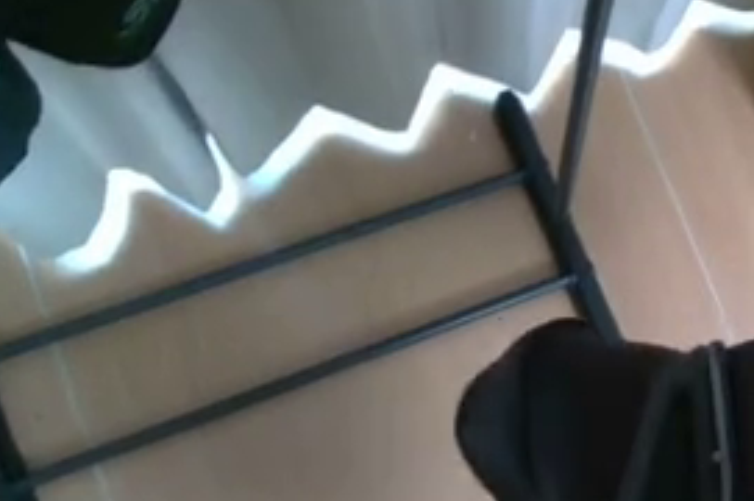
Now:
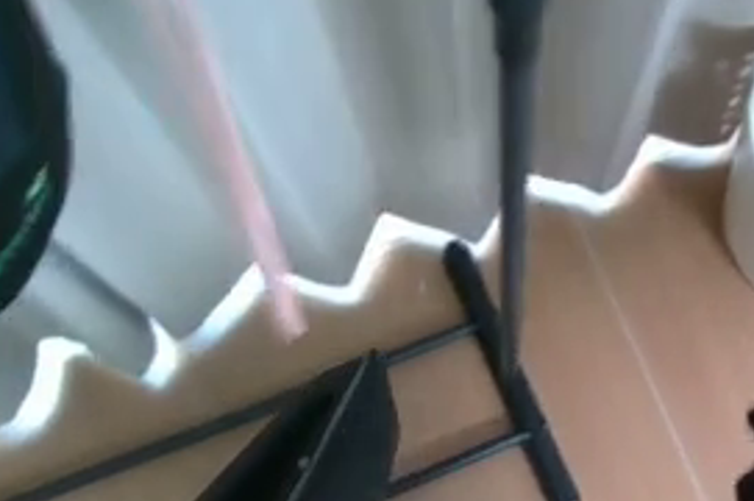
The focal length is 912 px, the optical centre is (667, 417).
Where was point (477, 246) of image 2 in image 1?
[528, 97]
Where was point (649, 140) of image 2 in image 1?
[696, 3]
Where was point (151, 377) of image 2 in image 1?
[214, 213]
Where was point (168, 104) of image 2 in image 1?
out of view
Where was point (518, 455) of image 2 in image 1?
[563, 296]
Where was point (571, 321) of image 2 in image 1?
[616, 176]
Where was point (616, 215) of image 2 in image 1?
[660, 77]
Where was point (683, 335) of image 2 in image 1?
[722, 194]
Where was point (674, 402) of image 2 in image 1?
[713, 257]
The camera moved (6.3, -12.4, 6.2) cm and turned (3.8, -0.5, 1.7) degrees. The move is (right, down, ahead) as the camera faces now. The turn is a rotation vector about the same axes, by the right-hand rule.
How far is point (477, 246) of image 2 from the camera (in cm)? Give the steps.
Match in image 1: (528, 97)
Lens distortion: small
Corrected for the turn = (528, 97) rotated by (-3.8, 0.5, -1.7) degrees = (531, 168)
Parallax in y = 168 - 246 = -78 px
Pixels from centre = 168 - 417 = -249 px
Depth = (focal length * move down - pixels from centre * move ahead) / parallax = (912 * (-12.4) - (-249) * 6.2) / (-78) = (-11308.8 - (-1543.8)) / (-78) = -9765 / (-78) = 125.2 cm
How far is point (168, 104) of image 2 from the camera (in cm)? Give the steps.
Match in image 1: out of view, so can't triangulate
Depth: about 74.3 cm
